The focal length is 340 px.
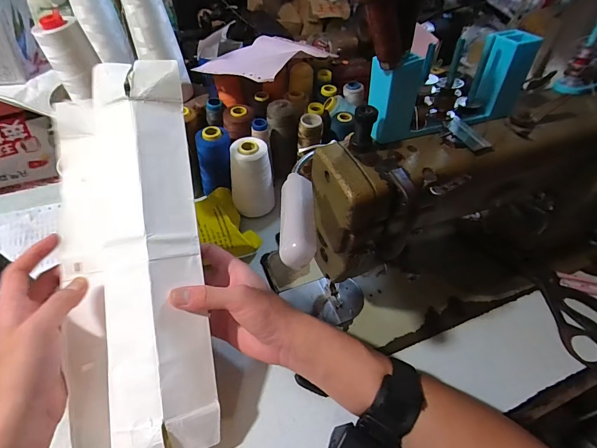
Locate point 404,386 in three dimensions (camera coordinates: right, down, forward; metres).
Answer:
(0.090, 0.138, 0.291)

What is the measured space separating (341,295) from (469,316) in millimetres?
156

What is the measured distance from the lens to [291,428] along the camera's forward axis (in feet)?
1.095

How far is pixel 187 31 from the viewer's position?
2.242 ft

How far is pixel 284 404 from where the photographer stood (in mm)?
347

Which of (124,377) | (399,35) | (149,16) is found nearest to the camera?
(399,35)

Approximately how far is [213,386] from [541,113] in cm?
36.8

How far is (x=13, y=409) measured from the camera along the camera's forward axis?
24.2 cm

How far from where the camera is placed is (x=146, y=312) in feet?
0.939

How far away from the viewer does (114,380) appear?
0.282 meters

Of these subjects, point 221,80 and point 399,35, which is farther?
point 221,80

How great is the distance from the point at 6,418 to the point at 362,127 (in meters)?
0.324

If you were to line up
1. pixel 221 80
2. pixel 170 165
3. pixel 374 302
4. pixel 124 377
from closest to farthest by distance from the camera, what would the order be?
pixel 124 377, pixel 170 165, pixel 374 302, pixel 221 80

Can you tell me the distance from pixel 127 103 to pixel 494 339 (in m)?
0.456

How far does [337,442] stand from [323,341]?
82mm

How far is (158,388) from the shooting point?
0.908 ft

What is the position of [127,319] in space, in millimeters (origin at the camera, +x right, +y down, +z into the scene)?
(-144, 81, 288)

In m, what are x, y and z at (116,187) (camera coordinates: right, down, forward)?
(-0.169, -0.034, 0.318)

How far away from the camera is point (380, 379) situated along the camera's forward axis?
0.987ft

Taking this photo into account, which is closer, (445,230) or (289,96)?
(445,230)

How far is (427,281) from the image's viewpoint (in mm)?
436

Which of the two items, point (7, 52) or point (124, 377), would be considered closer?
point (124, 377)

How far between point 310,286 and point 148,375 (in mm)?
214
